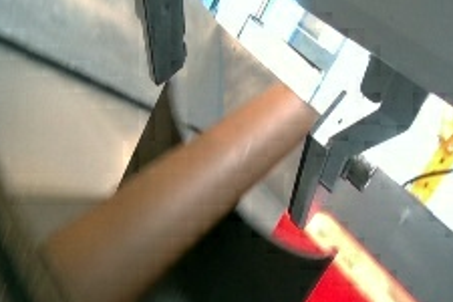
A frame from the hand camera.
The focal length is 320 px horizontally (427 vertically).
Q: Please tell me the depth of the rounded brown cylinder as seen from the camera. Use inches.
A: Depth: 4.4 in.
Q: Guess the length of the rounded brown cylinder. Use inches.
A: It's about 5.5 in long.
